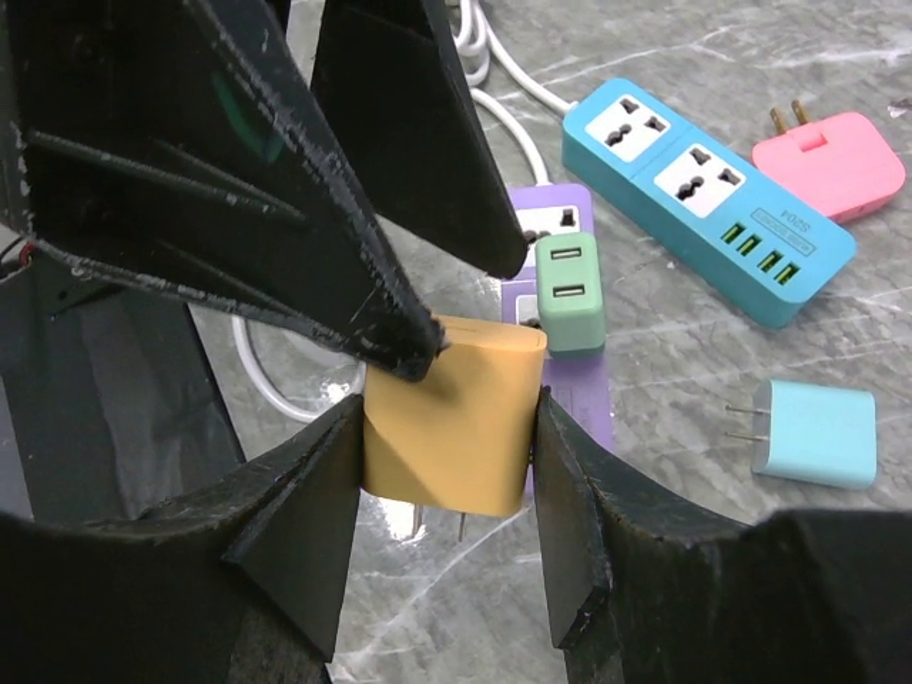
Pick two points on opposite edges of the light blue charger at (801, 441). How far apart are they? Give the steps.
Real size ≈ 4.3 cm
Edge pixels: (797, 481), (809, 383)
Apparent size = √((809 - 797)² + (481 - 383)²) = 99 px
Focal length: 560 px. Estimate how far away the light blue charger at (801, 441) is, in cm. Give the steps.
Distance from the camera = focal length · real size / apparent size = 560 · 4.3 / 99 = 24.3 cm
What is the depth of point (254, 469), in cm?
9.5
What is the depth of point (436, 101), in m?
0.148
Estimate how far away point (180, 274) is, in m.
0.111
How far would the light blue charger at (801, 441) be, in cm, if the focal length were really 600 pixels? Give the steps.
Distance from the camera = focal length · real size / apparent size = 600 · 4.3 / 99 = 26.1 cm
